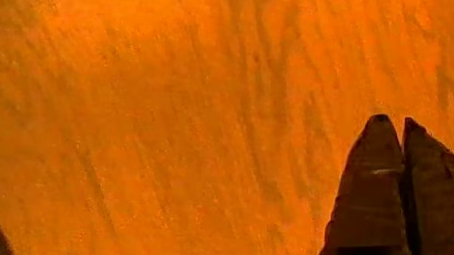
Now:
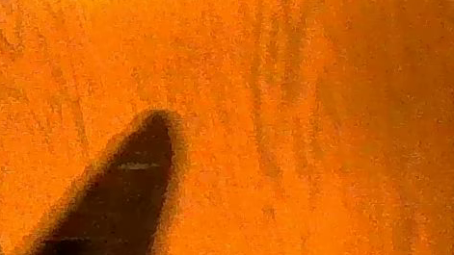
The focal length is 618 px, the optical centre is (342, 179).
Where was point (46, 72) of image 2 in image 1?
[56, 132]
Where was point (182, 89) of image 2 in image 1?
[180, 131]
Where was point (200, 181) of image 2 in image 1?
[208, 213]
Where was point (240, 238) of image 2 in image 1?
out of view
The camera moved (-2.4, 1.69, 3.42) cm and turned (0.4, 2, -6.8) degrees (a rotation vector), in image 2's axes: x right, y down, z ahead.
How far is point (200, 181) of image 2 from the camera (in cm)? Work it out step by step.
In image 1: (208, 213)
Lens distortion: small
With the camera's turn undone = (208, 213) rotated by (-0.4, -2, 6.8) degrees = (182, 200)
Disparity in y = 200 − 181 = 19 px
Pixels from centre = 200 − 179 = 21 px
Depth = (focal length × move down − pixels from centre × move ahead) / disparity = (618 × 1.69 − 21 × 3.42) / 19 = (1044.42 − 71.82) / 19 = 972.6 / 19 = 51.2 cm
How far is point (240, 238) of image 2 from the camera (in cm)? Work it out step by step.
In image 1: out of view, so can't triangulate
Depth ≈ 52.8 cm
